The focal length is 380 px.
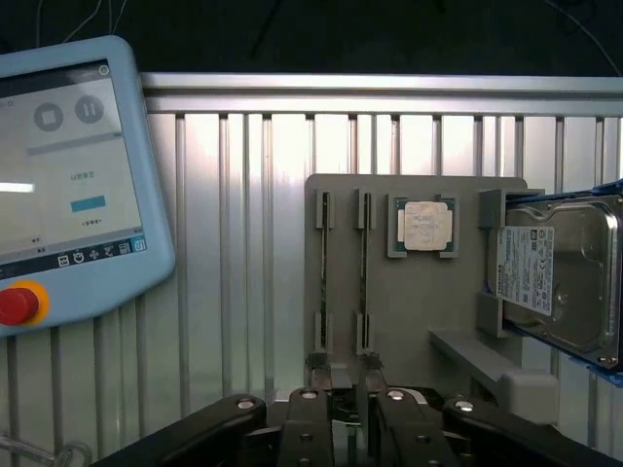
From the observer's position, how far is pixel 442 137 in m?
0.36

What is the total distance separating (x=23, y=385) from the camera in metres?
0.35

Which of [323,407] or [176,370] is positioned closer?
[323,407]

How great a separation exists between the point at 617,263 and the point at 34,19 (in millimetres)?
1564

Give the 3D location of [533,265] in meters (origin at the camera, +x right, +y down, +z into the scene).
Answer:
(0.165, 0.020, 0.281)

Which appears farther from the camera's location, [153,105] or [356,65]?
[356,65]

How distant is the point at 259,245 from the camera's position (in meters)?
0.36

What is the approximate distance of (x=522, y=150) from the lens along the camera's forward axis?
36.5 centimetres

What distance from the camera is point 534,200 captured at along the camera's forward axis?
0.29 meters

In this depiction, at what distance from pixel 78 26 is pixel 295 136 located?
3.976 feet

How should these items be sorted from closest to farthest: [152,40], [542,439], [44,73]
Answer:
[542,439] < [44,73] < [152,40]

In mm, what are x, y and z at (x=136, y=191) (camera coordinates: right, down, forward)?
(-145, -39, 319)

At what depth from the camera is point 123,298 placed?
0.32m

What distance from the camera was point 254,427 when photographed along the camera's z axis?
0.317ft

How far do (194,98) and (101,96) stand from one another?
7.6cm

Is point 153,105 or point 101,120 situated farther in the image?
point 153,105

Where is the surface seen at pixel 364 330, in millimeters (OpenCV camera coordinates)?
(48, 81, 339)

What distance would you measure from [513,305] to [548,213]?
0.08 metres

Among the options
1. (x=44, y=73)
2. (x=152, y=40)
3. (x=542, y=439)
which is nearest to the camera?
(x=542, y=439)

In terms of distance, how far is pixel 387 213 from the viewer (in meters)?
0.35

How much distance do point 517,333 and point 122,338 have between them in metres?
0.35

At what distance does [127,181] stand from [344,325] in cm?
22.7

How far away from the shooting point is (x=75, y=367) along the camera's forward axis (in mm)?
355
